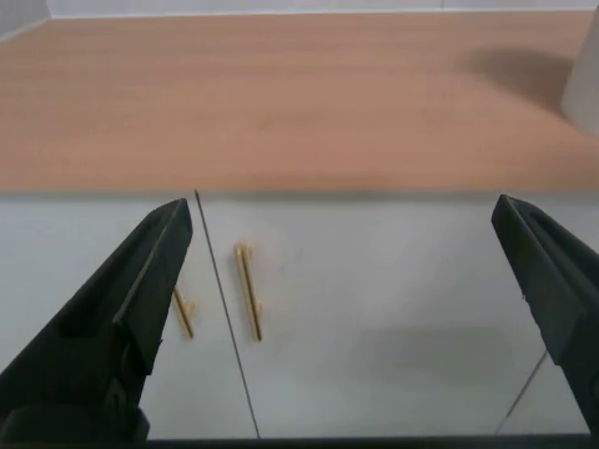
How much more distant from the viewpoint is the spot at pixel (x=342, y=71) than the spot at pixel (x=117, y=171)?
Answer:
17.7cm.
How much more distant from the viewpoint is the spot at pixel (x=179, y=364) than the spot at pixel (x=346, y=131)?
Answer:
19.9cm.
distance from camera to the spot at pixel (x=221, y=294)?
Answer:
47.6cm.
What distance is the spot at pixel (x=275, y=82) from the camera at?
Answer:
50.3cm.
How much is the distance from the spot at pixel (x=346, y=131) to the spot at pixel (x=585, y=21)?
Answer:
62.9cm.
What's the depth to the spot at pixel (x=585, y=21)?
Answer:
70.7cm.
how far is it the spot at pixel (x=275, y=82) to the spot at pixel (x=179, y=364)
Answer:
40.7cm.
